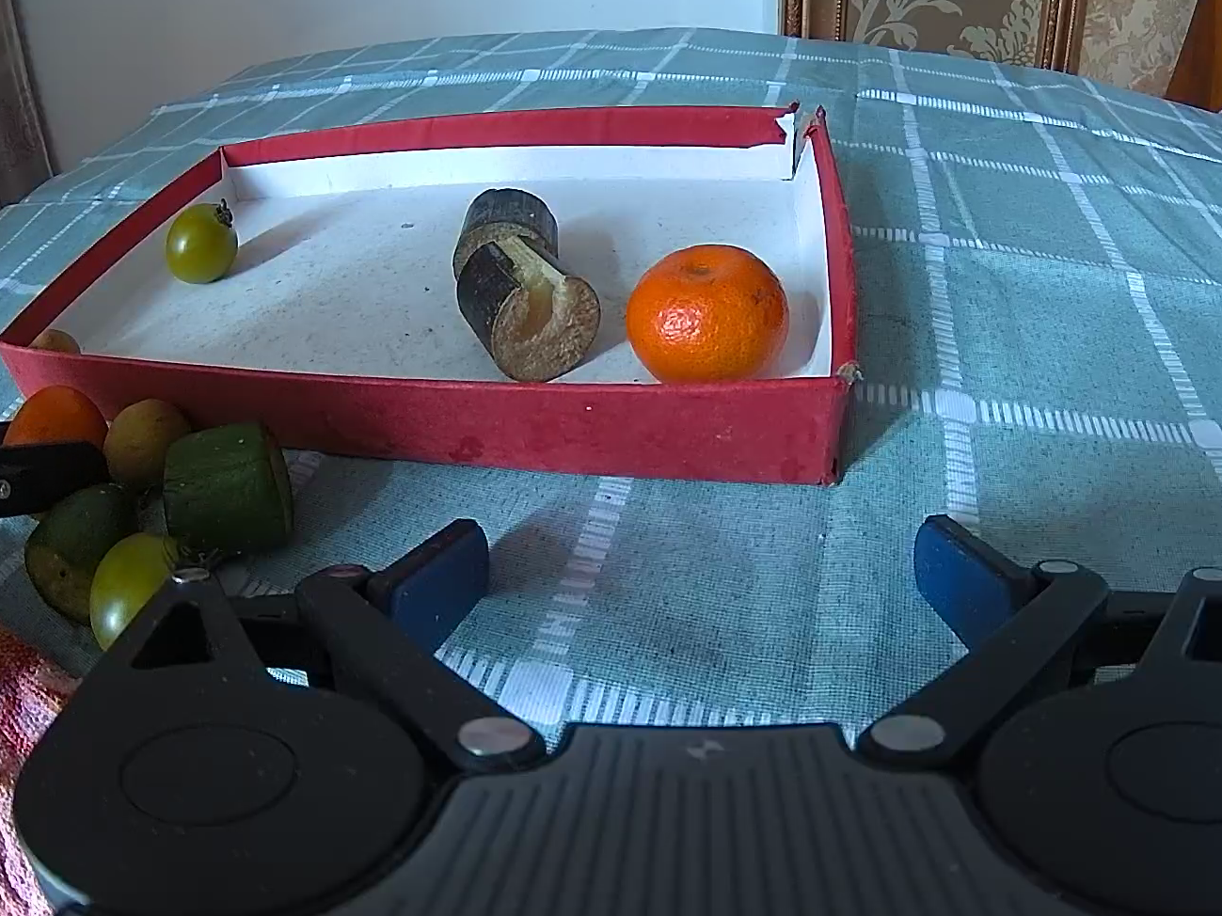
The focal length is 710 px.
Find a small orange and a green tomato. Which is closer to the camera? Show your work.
Small orange: pixel (706, 317), depth ≈ 18.5 cm
Green tomato: pixel (199, 241), depth ≈ 23.9 cm
Compare the depths: 18.5 < 23.9
Closer to the camera: small orange
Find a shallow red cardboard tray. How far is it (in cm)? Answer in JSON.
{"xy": [639, 428], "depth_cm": 16.1}
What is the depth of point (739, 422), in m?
0.159
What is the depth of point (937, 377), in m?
0.209
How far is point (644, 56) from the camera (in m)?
0.522
